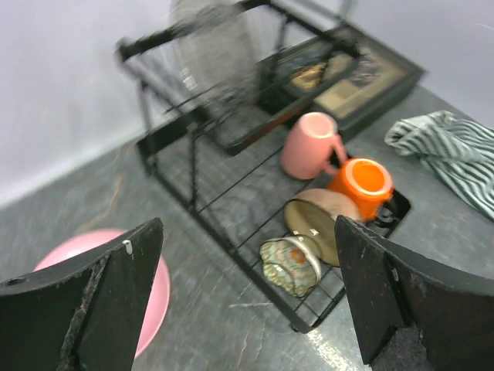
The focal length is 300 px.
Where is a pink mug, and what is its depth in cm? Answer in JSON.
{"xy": [312, 139], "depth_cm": 49.1}
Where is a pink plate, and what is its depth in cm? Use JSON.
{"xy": [79, 243], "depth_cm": 46.1}
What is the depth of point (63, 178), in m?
0.542
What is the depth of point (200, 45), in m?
0.367
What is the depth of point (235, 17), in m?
0.295
